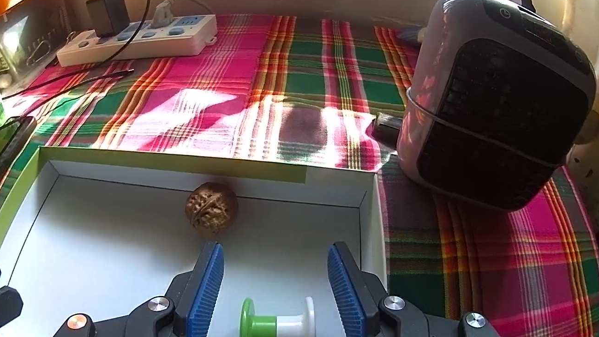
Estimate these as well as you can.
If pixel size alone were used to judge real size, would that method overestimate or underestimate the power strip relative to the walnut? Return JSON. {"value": "underestimate"}
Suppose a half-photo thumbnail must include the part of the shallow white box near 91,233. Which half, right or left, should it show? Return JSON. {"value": "left"}
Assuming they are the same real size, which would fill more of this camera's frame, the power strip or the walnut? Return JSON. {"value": "the walnut"}
